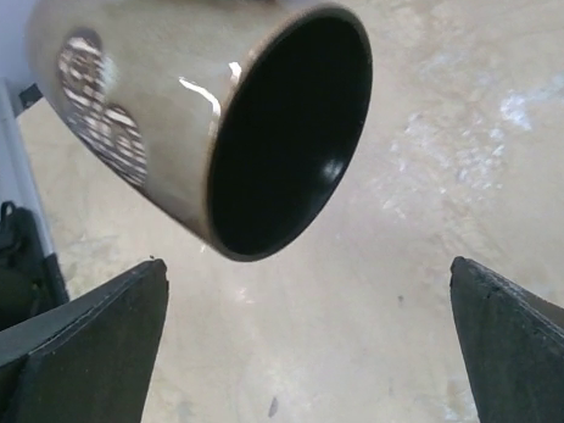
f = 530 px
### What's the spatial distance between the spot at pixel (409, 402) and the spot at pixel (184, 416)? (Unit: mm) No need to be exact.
about 181 mm

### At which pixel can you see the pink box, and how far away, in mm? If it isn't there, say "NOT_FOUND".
NOT_FOUND

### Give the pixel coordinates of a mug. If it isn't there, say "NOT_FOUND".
(188, 113)

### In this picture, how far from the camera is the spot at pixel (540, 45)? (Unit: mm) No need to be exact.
about 396 mm

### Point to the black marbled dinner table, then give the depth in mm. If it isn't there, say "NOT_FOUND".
NOT_FOUND

